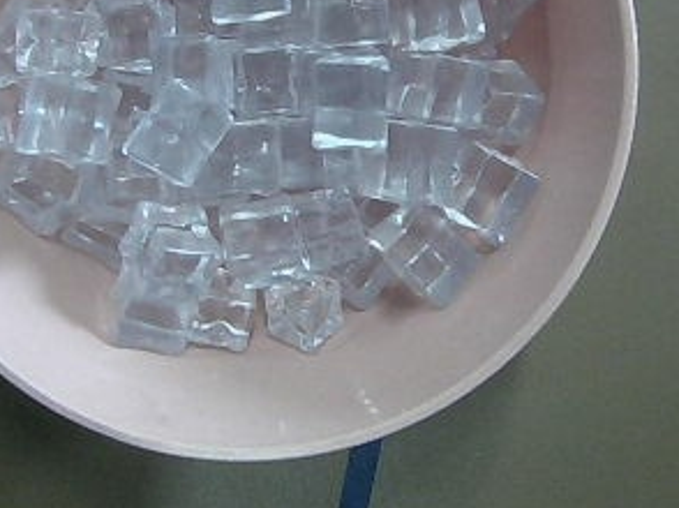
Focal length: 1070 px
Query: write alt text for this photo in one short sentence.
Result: a pale pinkish bowl holding a pile of clear, ice-like cubes, seen from above on a grey-green surface.
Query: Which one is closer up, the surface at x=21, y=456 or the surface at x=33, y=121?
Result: surface at x=33, y=121
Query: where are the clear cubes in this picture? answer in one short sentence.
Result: the clear cubes are piled inside the pale pinkish bowl.
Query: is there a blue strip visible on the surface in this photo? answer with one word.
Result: yes
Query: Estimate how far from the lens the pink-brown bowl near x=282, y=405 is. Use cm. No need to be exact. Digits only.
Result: 31
